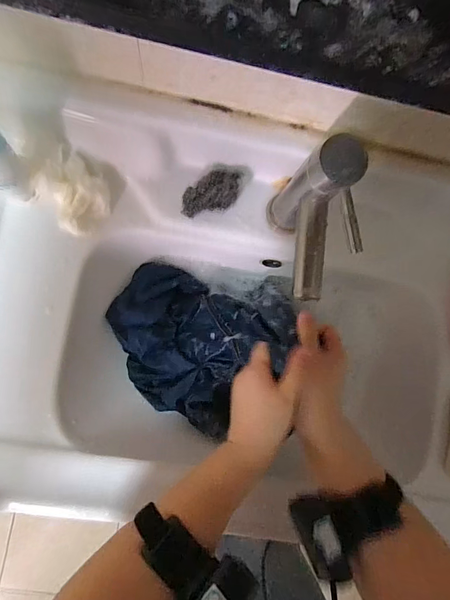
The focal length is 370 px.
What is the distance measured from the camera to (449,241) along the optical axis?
49.0 centimetres

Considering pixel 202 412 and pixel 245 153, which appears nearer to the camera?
pixel 245 153

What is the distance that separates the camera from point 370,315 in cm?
56.2

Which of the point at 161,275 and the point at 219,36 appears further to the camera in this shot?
the point at 161,275

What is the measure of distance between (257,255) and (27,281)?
306mm

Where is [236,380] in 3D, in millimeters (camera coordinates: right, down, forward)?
(12, 84, 385)

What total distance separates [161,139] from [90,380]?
317 millimetres

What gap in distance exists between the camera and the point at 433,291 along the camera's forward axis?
1.683 ft

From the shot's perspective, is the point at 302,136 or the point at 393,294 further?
the point at 393,294

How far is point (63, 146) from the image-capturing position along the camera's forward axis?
43.3 cm

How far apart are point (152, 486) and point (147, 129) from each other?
420 millimetres

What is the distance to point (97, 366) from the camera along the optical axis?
492 millimetres

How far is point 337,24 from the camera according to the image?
17.4 cm

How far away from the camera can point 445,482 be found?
1.572 feet

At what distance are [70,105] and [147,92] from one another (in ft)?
0.278

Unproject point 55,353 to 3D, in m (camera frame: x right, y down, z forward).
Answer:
(-0.211, 0.066, 0.455)

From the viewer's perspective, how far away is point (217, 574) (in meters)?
0.289

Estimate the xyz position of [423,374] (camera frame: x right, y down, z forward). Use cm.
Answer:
(27.9, 10.5, 51.6)

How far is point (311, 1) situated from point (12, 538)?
141.9 centimetres

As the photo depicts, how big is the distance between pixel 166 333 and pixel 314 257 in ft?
0.799

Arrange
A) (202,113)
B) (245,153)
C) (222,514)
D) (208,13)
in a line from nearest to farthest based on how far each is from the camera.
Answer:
(208,13)
(222,514)
(202,113)
(245,153)

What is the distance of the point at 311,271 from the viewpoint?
367 millimetres

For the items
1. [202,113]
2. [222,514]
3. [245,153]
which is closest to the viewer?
[222,514]
